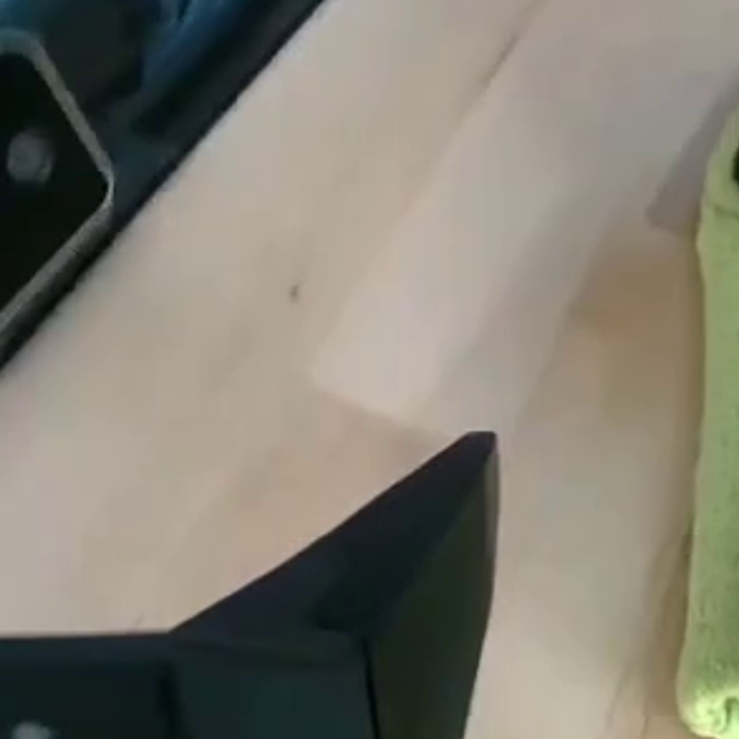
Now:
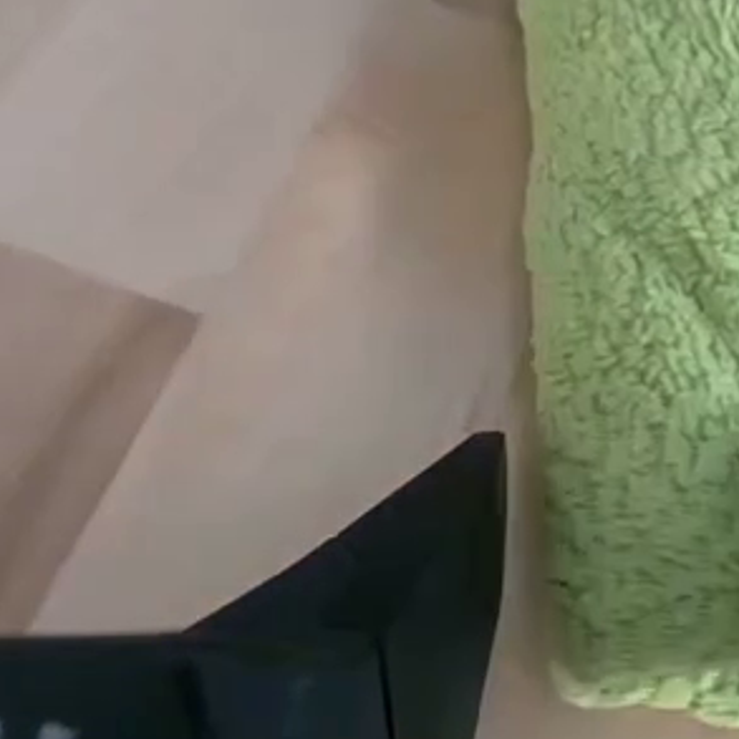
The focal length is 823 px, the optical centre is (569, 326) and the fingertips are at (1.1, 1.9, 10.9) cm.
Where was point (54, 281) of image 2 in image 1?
[391, 432]
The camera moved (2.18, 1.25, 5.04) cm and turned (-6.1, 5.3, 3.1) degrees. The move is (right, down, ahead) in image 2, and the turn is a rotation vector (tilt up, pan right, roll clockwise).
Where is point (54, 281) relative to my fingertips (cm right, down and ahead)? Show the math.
Match in image 1: (391, 432)
Lens distortion: small
Without the rotation = (391, 432) rotated by (6.1, -5.3, -3.1) degrees = (315, 357)
Shift in x = 315 − 54 = 261 px
Pixels from centre = 315 − 569 = -254 px
Depth = (focal length × move right − pixels from centre × move ahead) ÷ shift = (823 × 2.18 − (-254) × 5.04) ÷ 261 = (1794.14 − (-1280.16)) ÷ 261 = 3074.3 ÷ 261 = 11.8 cm
Right of the camera = (x − centre x) × depth ÷ focal length = (54 − 569) × 11.8 ÷ 823 = -7.4 cm
Down from the camera = (y − centre y) × depth ÷ focal length = (281 − 326) × 11.8 ÷ 823 = -0.6 cm
From the fingertips = (right, down, depth) − fingertips = (-7.4, -0.6, 11.8) − (1.1, 1.9, 10.9) = (-8.5, -2.5, 0.9) cm
Would closing now pinch that exact spot? no
